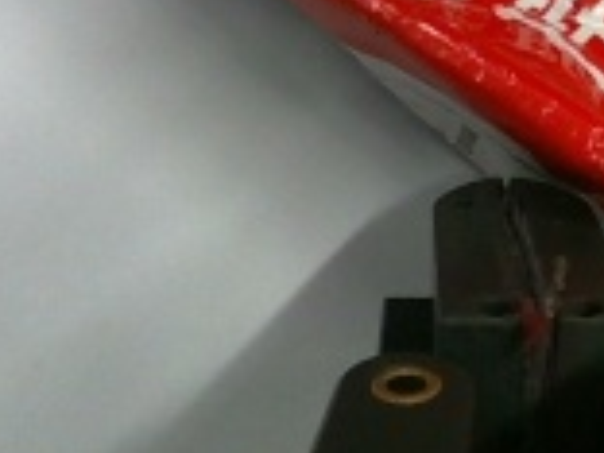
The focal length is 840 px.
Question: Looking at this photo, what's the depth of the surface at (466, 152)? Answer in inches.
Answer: Estimated at 4.3 in.

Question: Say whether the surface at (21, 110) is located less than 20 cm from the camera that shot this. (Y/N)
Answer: Y

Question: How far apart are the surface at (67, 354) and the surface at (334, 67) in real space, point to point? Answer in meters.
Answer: Roughly 0.051 m in a straight line.

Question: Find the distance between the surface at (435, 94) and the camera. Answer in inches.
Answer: That's 3.3 in.

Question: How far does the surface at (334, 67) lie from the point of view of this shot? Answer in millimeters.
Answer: 119 mm or so.

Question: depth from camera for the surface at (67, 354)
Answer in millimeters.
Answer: About 107 mm.

